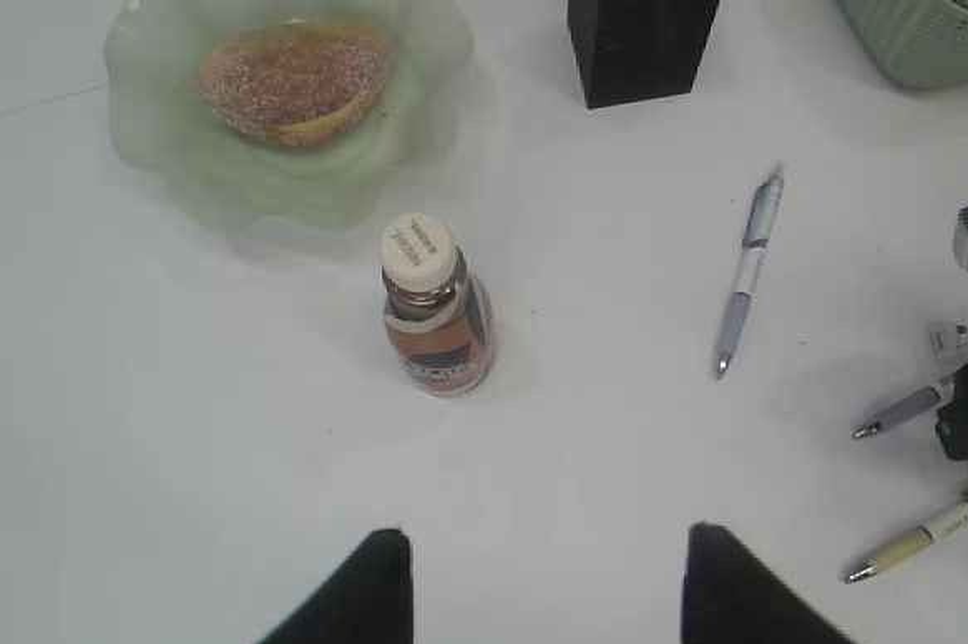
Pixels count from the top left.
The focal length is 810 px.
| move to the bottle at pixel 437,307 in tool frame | left: 4.7 cm, down: 3.4 cm and forward: 25.5 cm |
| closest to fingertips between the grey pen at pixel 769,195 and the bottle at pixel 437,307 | the bottle |
